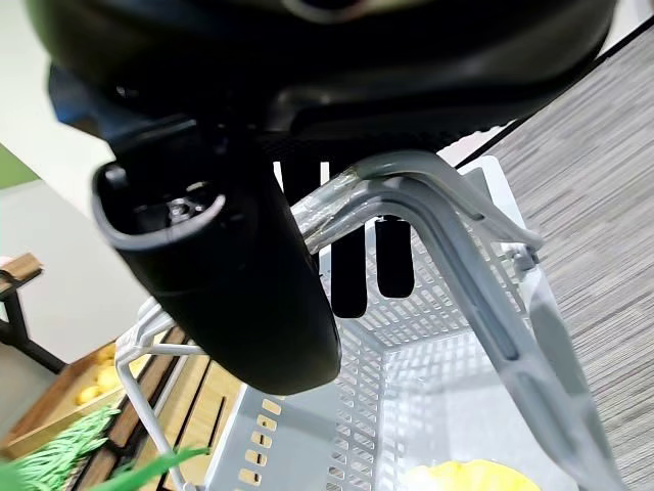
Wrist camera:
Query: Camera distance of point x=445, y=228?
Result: Depth: 3.0 in.
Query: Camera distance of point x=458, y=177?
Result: Depth: 3.0 in.
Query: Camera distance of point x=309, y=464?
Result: Depth: 10.9 in.
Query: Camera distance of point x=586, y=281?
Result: Depth: 33.7 in.
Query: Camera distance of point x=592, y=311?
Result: Depth: 31.0 in.
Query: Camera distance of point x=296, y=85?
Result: Depth: 2.0 in.
